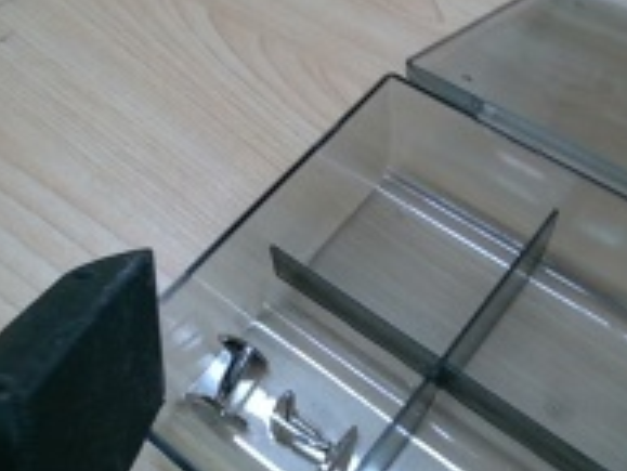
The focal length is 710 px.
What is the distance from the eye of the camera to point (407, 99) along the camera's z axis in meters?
0.212

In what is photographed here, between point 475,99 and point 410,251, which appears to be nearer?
point 475,99

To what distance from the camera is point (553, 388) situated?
198 mm

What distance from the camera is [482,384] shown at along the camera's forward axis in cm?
20.1

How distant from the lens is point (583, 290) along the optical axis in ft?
0.693

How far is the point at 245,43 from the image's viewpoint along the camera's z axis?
292mm

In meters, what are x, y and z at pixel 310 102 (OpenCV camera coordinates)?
(-0.001, -0.051, 0.271)

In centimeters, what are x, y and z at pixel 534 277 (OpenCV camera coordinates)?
(6.9, 1.3, 21.7)

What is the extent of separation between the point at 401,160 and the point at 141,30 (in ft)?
0.442

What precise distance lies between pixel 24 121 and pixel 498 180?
0.603 feet

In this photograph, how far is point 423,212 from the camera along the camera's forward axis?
235 mm

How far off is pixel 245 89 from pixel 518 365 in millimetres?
149

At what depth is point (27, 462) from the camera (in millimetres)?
67

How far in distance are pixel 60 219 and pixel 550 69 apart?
0.189 metres

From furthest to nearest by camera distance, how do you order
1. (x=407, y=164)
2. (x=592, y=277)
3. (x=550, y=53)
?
(x=550, y=53), (x=407, y=164), (x=592, y=277)

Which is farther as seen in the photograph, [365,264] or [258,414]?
[365,264]

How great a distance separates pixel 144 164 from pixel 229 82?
0.157 ft

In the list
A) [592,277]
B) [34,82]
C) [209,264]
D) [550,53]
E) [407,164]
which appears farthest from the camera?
[34,82]

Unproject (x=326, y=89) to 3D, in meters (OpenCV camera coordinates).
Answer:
(0.006, -0.056, 0.274)

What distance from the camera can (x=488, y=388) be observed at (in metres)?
0.200

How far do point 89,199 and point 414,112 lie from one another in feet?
0.395

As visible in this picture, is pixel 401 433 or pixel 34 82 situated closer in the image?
pixel 401 433

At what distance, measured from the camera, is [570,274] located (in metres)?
0.214
